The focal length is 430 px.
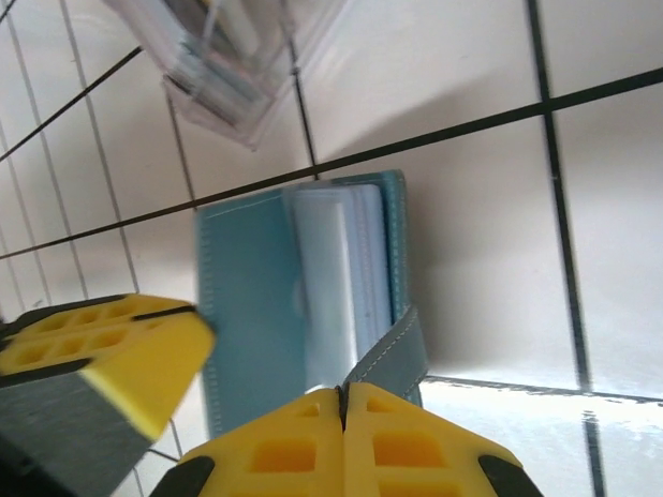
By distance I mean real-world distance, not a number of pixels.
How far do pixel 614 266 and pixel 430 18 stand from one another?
0.105 m

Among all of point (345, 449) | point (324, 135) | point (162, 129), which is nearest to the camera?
point (345, 449)

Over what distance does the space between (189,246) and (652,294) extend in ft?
0.790

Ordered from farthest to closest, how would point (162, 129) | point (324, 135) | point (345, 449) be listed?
point (162, 129) > point (324, 135) > point (345, 449)

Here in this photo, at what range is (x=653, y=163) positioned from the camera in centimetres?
12.2

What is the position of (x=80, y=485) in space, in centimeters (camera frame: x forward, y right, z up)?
(13.3, -8.0, -7.6)

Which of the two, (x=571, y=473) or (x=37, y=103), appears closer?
(x=571, y=473)

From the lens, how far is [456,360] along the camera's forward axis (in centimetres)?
17.4

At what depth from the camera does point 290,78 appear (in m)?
0.193

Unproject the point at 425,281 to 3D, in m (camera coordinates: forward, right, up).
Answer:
(0.175, 0.039, -0.014)

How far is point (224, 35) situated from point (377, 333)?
11.9cm

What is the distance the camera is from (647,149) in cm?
12.2

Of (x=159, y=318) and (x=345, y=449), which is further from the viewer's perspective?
(x=159, y=318)

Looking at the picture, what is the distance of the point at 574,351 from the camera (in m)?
0.145

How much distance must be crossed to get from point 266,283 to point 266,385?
0.138 feet

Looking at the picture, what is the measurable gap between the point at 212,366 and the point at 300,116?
11.7 cm

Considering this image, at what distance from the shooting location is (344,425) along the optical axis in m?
0.071

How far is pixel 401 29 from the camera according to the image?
0.160 m

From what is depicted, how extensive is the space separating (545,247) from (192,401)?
27.0cm

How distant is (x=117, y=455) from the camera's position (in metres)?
0.133

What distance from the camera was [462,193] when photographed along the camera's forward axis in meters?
0.158

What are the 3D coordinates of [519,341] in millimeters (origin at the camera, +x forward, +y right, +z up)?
(156, 70, -35)

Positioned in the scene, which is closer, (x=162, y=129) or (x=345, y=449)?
(x=345, y=449)
